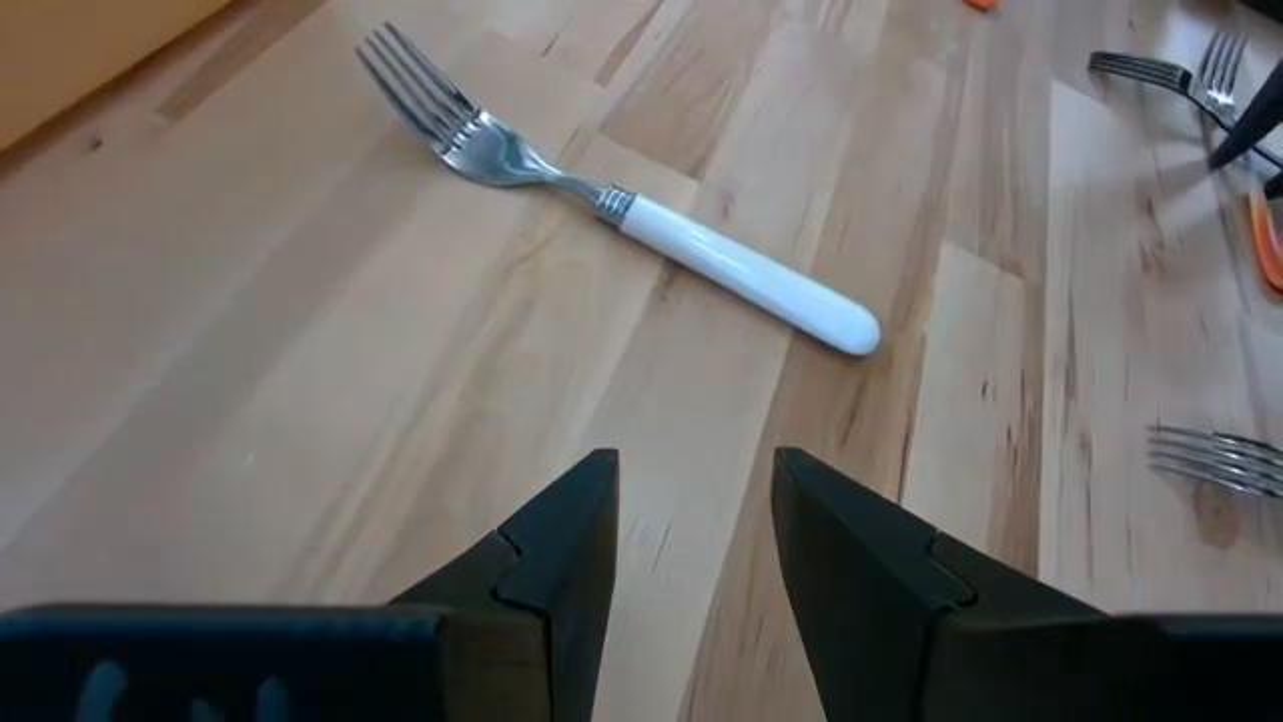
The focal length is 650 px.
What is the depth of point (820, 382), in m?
0.19
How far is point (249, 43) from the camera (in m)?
0.19
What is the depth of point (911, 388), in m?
0.20
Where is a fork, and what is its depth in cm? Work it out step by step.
Location: (470, 139)
Endpoints: (362, 61), (852, 354)
Apparent size = √((852 − 362)² + (354 − 61)²) = 571 px
Physical size ≈ 16.8 cm
Depth = focal length × physical size ÷ apparent size = 650 × 16.8 ÷ 571 = 19.1 cm
